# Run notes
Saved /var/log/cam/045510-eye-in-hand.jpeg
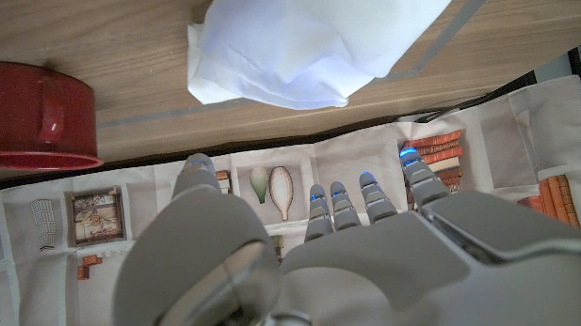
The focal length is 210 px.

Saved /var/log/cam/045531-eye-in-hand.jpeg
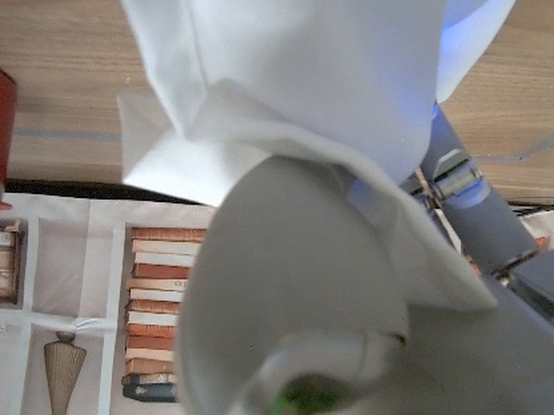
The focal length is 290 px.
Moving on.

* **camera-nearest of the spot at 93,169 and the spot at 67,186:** spot at 93,169
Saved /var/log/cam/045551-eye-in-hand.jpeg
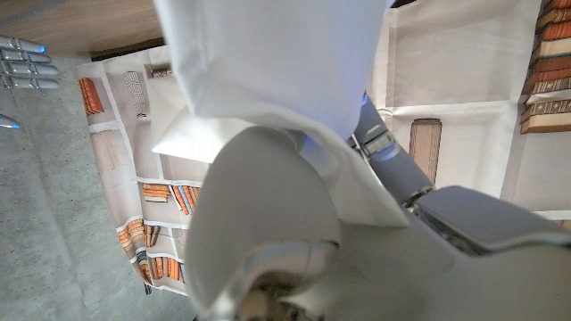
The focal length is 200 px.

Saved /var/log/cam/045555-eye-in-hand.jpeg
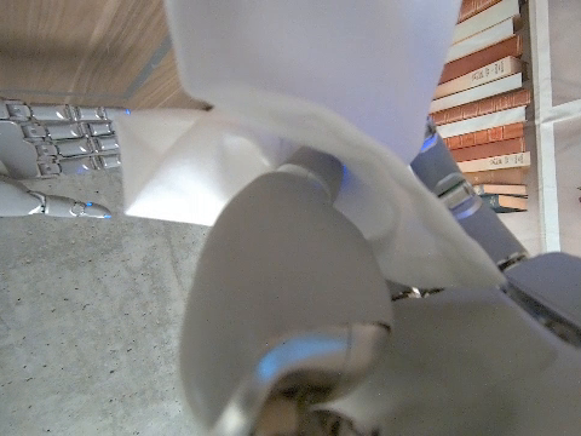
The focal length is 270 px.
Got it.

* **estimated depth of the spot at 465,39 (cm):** 32.2
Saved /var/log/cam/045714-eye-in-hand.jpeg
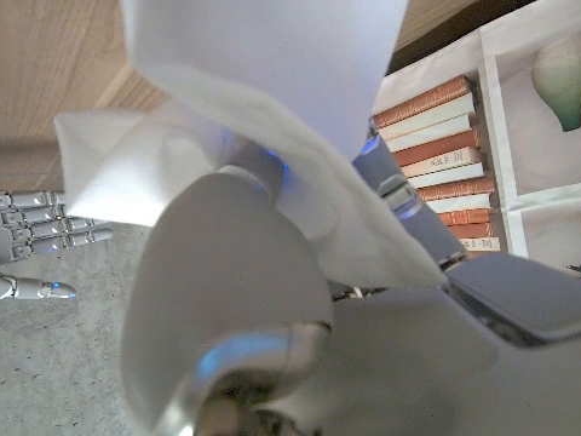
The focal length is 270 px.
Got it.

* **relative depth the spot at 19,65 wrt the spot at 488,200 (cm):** -11.9
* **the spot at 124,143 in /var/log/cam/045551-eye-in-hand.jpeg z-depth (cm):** 72.8
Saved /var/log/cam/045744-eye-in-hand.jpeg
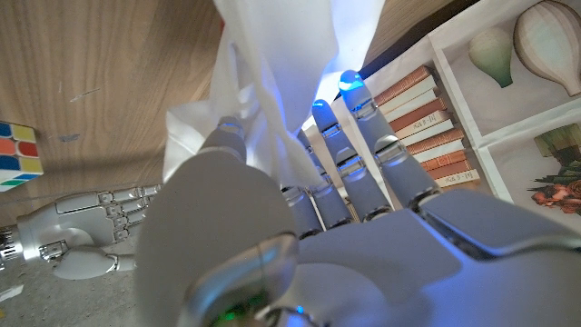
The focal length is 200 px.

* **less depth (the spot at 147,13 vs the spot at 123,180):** spot at 147,13
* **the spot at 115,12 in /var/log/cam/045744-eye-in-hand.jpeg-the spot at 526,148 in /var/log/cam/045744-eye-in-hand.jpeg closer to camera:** spot at 115,12 in /var/log/cam/045744-eye-in-hand.jpeg
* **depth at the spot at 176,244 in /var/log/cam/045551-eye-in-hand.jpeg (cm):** 75.2
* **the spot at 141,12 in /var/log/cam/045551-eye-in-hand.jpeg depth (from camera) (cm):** 43.7
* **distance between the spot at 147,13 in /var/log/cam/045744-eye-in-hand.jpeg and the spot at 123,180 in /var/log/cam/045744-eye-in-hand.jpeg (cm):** 46.3
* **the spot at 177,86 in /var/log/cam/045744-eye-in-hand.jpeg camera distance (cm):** 27.3
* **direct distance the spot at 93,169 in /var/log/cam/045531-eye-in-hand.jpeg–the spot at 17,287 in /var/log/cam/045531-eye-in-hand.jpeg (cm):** 25.6
